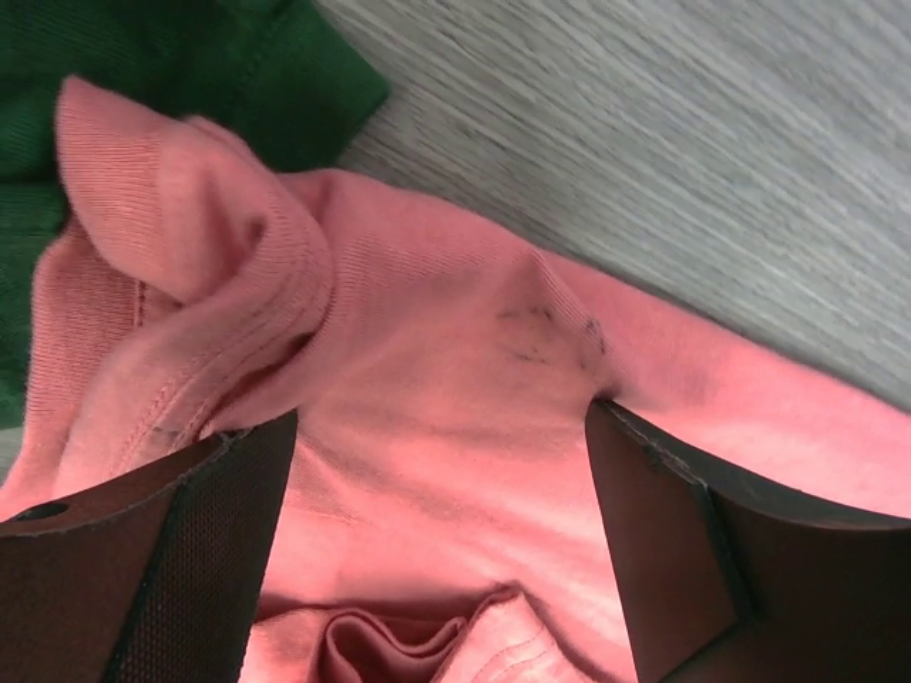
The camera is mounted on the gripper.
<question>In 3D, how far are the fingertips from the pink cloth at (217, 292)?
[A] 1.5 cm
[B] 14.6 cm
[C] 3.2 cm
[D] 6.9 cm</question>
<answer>D</answer>
